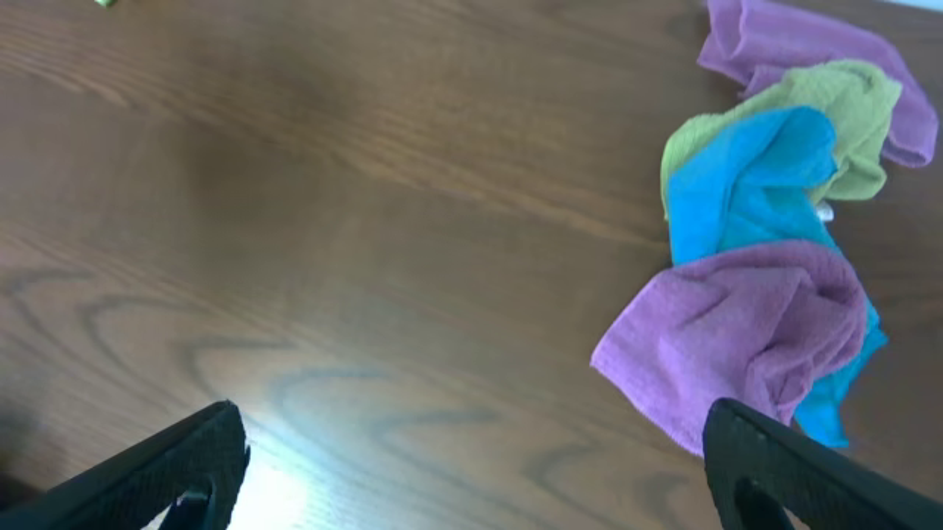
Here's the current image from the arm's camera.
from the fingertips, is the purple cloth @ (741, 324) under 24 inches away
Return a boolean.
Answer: true
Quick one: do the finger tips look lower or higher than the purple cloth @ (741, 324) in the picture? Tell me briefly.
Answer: In the picture, the finger tips appear lower than the purple cloth @ (741, 324).
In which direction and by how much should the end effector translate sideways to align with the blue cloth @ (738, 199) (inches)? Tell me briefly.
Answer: Estimate: 8.9 inches right.
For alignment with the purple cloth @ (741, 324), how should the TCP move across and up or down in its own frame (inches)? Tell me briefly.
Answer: It's 8.1 inches right and 4.8 inches down.
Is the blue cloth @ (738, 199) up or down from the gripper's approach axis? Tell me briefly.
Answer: Shift down.
